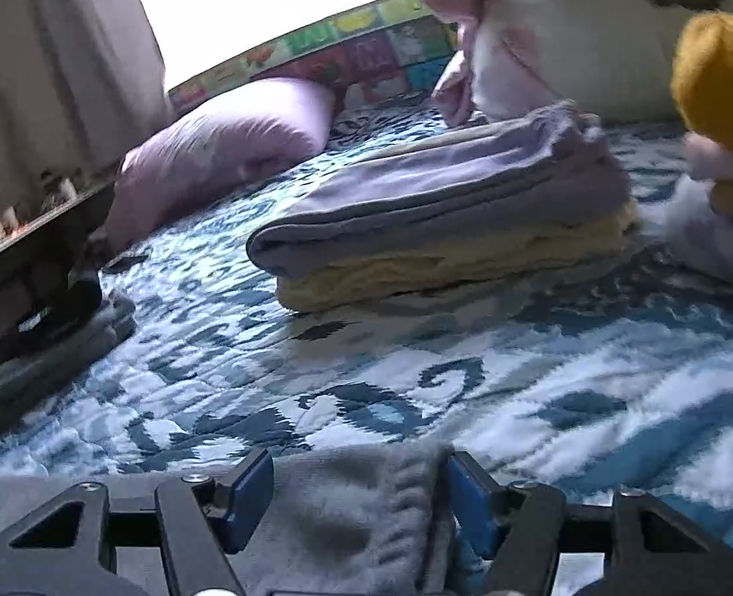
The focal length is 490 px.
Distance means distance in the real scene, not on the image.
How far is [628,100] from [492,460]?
63.1 cm

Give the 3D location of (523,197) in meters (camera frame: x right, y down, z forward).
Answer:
(0.102, -0.067, 0.306)

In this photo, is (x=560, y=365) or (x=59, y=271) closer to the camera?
(x=560, y=365)

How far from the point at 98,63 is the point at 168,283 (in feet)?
4.836

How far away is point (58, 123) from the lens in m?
1.696

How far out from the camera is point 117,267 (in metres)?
1.001

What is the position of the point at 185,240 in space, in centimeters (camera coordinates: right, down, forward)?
(-35.7, -11.8, 92.6)

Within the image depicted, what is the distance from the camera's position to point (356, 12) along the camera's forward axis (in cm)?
141.8

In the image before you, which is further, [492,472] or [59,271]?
[59,271]

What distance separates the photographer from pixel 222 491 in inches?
3.76

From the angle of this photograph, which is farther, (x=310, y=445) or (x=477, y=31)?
(x=477, y=31)

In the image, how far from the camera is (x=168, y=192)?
1.203 m

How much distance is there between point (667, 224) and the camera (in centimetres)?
26.2

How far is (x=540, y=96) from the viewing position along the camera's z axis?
0.689 meters

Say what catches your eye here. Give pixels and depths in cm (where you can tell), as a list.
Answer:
- bed [564,374]: 22.5 cm
- grey cloth [360,519]

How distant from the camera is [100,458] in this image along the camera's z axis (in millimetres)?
294

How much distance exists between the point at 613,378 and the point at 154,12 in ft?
6.419

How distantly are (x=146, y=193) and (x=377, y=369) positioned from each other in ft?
3.839
